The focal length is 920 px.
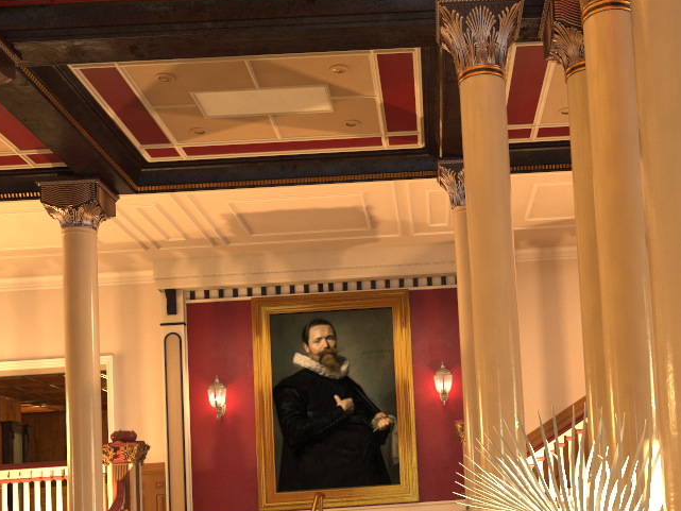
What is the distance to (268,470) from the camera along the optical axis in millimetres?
14619

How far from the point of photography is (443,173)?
1042cm

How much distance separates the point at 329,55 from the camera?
8.83m

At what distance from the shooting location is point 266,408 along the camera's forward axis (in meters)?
14.9

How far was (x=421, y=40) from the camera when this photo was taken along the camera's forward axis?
8005mm

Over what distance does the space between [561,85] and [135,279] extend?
28.8ft

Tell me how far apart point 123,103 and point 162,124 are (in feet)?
1.73

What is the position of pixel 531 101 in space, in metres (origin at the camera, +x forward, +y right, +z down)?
(9.81, 1.95, -1.56)

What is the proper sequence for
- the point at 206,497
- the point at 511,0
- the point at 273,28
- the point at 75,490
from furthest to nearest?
the point at 206,497 > the point at 75,490 > the point at 273,28 > the point at 511,0

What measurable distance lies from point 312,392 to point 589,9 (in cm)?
947

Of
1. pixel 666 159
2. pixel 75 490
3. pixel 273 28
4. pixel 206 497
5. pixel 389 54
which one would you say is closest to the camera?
pixel 666 159

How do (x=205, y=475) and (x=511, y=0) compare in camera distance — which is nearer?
(x=511, y=0)

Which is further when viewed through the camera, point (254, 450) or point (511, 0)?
point (254, 450)

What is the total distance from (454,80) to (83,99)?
350 centimetres

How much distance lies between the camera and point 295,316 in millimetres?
15280

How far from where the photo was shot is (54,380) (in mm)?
16901

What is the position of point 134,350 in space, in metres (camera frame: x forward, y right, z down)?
(15.68, -3.32, 1.58)

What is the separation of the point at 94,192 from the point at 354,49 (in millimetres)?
3868

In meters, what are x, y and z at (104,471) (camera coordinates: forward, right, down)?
(11.33, -2.81, 2.60)

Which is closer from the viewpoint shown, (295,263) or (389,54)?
(389,54)

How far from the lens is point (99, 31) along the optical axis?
26.1 feet

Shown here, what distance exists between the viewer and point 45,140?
9817 mm

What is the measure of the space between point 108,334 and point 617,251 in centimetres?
1134
